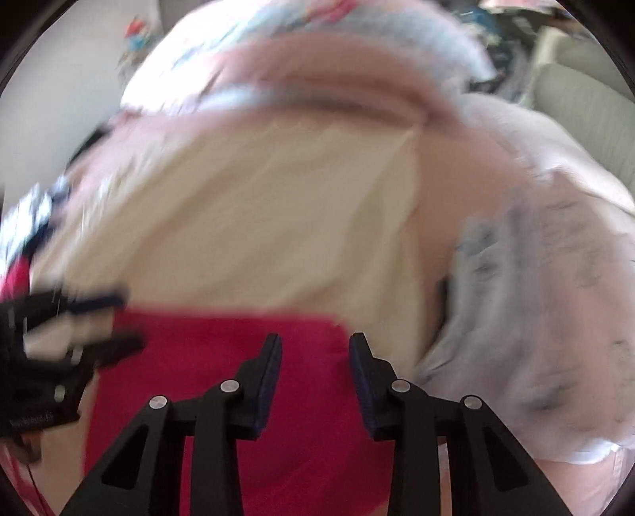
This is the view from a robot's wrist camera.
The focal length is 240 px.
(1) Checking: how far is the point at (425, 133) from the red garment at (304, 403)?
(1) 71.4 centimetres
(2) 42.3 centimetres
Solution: 2
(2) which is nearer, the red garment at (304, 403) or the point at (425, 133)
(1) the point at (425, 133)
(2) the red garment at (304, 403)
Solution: 2
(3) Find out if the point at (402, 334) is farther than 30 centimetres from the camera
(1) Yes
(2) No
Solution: 2
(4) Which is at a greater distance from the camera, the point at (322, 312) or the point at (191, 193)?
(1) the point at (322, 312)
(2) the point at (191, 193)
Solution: 2
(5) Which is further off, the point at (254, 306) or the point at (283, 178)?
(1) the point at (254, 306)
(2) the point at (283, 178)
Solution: 2
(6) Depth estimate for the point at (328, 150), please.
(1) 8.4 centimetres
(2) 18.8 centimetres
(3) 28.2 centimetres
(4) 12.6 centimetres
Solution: 3
